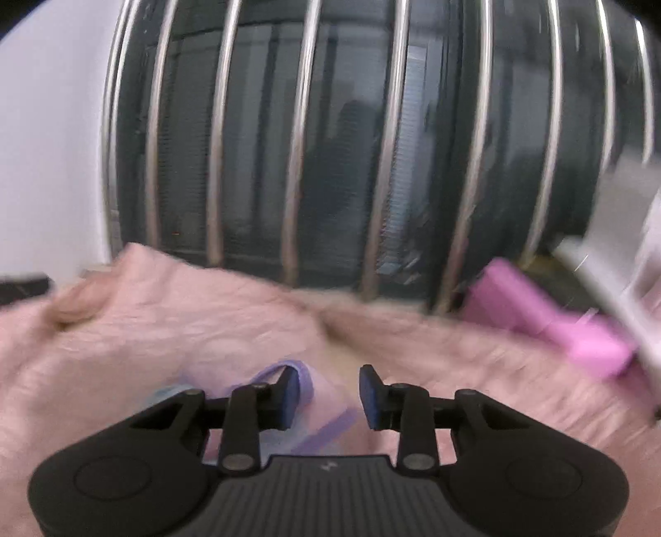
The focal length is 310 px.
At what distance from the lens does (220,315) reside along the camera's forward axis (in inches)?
17.26

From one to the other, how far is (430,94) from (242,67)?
353mm

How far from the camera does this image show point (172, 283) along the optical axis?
46.6cm

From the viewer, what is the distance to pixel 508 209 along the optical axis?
0.434 metres

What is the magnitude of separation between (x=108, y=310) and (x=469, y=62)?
71.0cm

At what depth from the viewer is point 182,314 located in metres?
0.430

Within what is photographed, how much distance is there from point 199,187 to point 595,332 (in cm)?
66.6

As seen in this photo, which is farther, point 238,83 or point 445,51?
point 238,83

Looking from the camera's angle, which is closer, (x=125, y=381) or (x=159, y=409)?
(x=159, y=409)

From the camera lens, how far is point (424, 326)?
0.281 metres

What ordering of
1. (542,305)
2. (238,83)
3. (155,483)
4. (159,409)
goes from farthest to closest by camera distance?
(238,83) → (542,305) → (159,409) → (155,483)

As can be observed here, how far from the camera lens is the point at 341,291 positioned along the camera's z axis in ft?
1.901

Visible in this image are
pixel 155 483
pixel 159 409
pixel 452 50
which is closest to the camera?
pixel 155 483

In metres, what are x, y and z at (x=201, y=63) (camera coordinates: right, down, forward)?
(-0.260, -0.471, 0.442)

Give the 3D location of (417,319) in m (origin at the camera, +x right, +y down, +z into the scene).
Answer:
(0.080, 0.019, 0.279)

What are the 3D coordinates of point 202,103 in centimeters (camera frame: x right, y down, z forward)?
(-25.5, -38.6, 48.2)

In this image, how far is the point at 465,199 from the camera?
41.7 centimetres

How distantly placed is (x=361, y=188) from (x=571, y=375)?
1.468 ft

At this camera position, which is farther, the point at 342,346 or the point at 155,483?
the point at 342,346

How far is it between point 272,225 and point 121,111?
0.438 metres

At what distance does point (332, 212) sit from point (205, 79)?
0.385 m

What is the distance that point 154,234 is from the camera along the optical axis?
49.7 centimetres

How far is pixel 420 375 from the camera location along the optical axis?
0.324m
